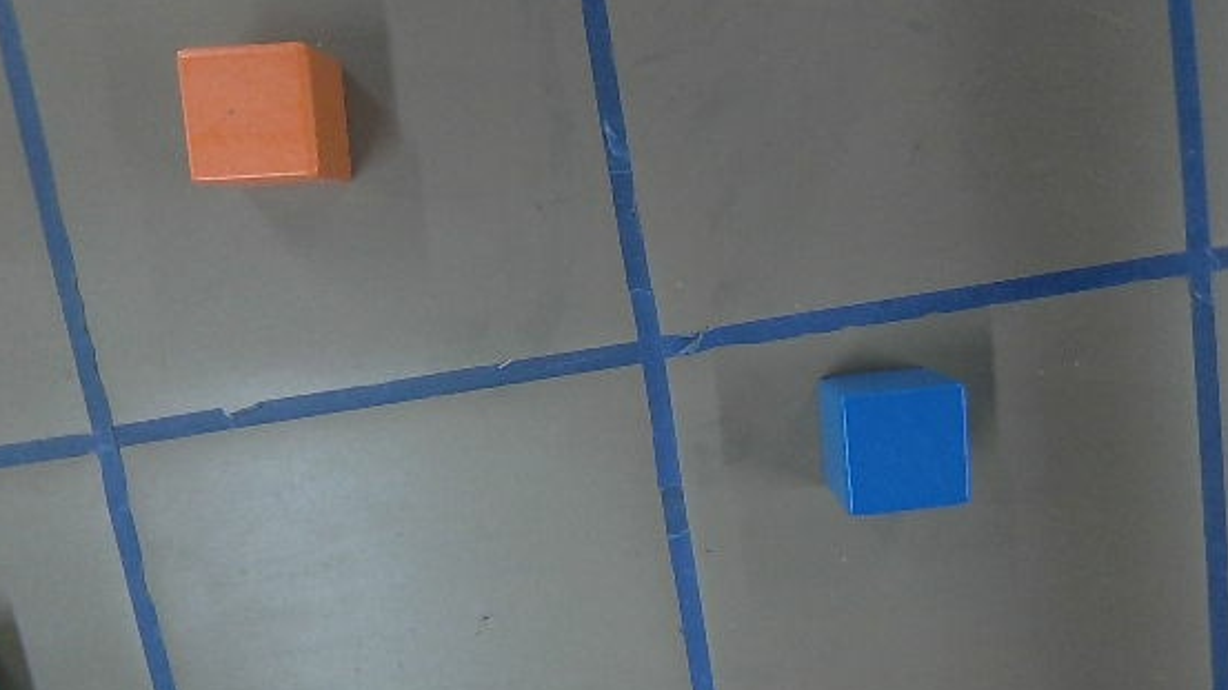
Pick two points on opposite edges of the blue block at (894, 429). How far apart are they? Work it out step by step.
True span ≈ 5.8 cm
Opposite edges: (891, 372), (900, 512)
Span in pixels = √((900 − 891)² + (512 − 372)²) = 140 px
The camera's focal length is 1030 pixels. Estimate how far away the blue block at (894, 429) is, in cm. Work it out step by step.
Distance from the camera = focal length × true span ÷ span in pixels = 1030 × 5.8 ÷ 140 = 42.7 cm
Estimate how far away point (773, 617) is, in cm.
47.1
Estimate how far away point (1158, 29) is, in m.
0.424
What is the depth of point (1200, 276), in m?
0.442
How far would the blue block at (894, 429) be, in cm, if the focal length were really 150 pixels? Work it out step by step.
Distance from the camera = focal length × true span ÷ span in pixels = 150 × 5.8 ÷ 140 = 6.2 cm
